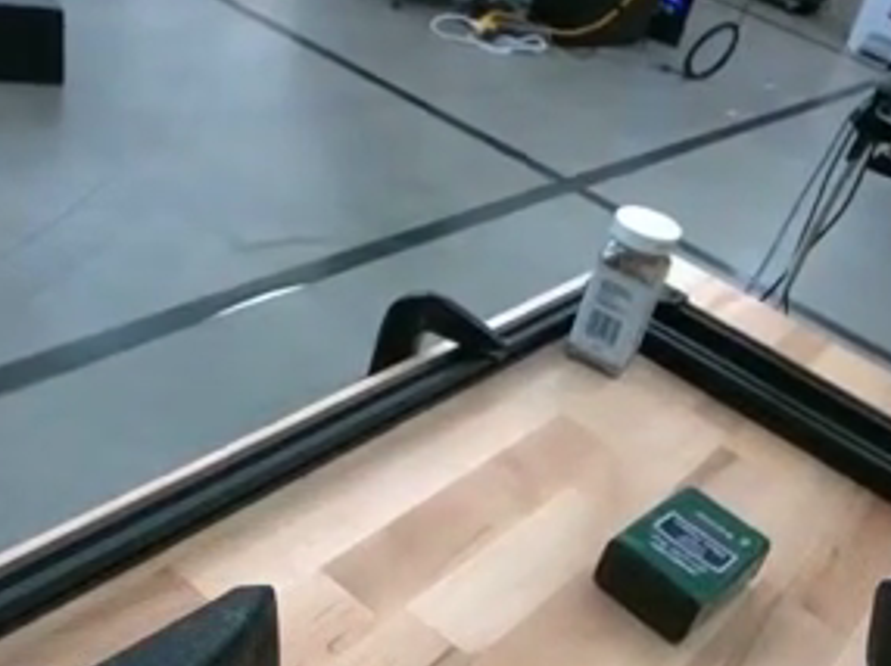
1. Would you mind estimating how wide the small green box is?
(a) 2.3 inches
(b) 1.4 inches
a
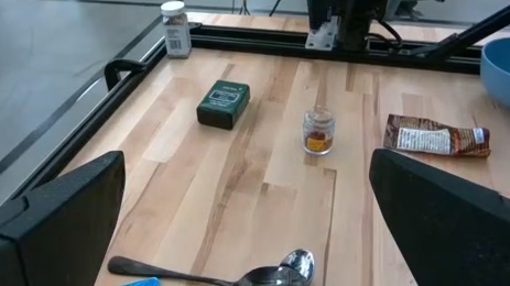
2. Would you mind estimating how wide the dark green box is?
(a) 2.5 inches
(b) 1.5 inches
a
